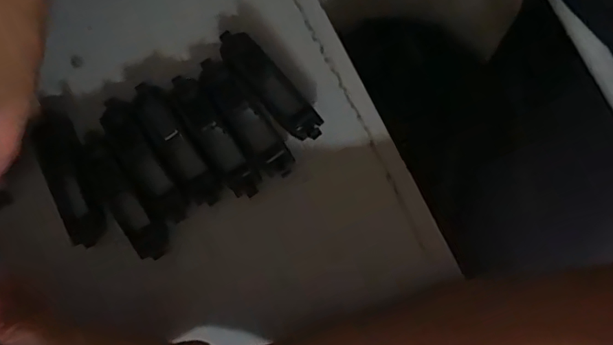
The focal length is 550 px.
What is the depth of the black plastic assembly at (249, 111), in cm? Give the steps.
Endpoints: (205, 60), (284, 176)
Physical span ≈ 7.3 cm
Span in pixels = √((284 - 205)² + (176 - 60)²) = 140 px
Distance = focal length · physical span / span in pixels = 550 · 7.3 / 140 = 28.7 cm
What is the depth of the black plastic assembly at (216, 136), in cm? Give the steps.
Endpoints: (173, 78), (253, 195)
Physical span ≈ 7.3 cm
Span in pixels = √((253 - 173)² + (195 - 78)²) = 142 px
Distance = focal length · physical span / span in pixels = 550 · 7.3 / 142 = 28.3 cm
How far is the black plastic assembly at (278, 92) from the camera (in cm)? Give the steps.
Endpoints: (223, 33), (317, 138)
Physical span ≈ 7.4 cm
Span in pixels = √((317 - 223)² + (138 - 33)²) = 141 px
Distance = focal length · physical span / span in pixels = 550 · 7.4 / 141 = 28.9 cm
